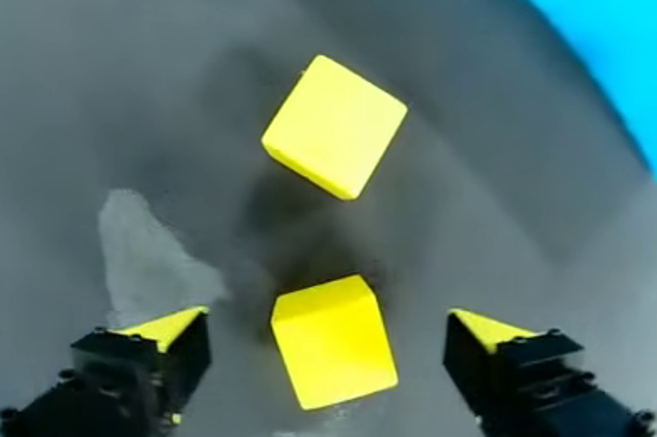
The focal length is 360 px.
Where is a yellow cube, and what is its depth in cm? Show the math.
Location: (333, 126)
Edge pixels: (304, 175), (362, 79)
Size in pixels = sqrt((362 - 304)**2 + (175 - 79)**2) = 112 px
Physical size ~ 3.2 cm
Distance from the camera = focal length * physical size / size in pixels = 360 * 3.2 / 112 = 10.3 cm
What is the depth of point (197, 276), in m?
0.12
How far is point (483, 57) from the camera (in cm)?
13.2
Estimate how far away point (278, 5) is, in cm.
12.8
